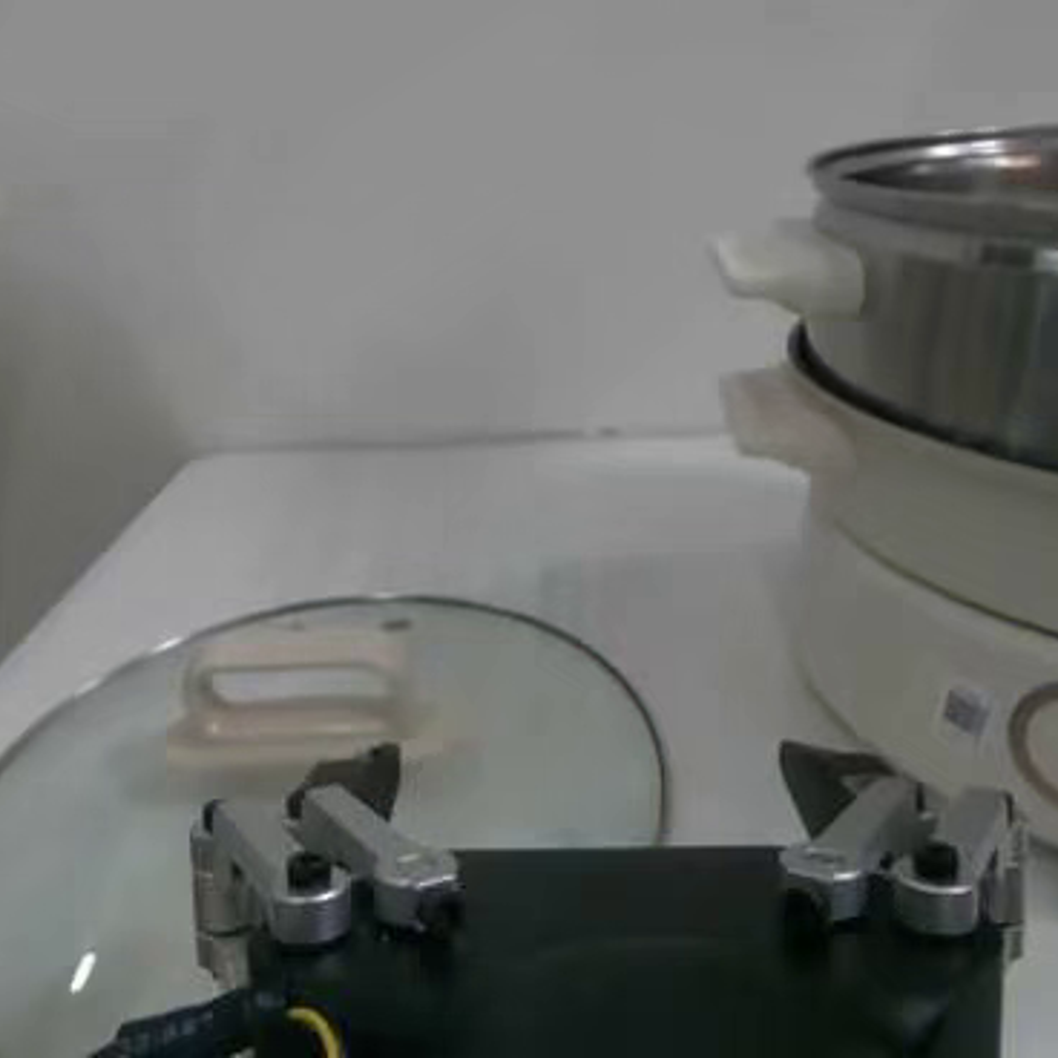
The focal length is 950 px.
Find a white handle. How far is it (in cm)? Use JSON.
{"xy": [786, 265], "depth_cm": 32.5}
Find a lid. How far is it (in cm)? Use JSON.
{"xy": [58, 947], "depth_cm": 32.1}
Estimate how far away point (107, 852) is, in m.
0.36
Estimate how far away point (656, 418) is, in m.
0.71
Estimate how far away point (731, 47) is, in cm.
59.8
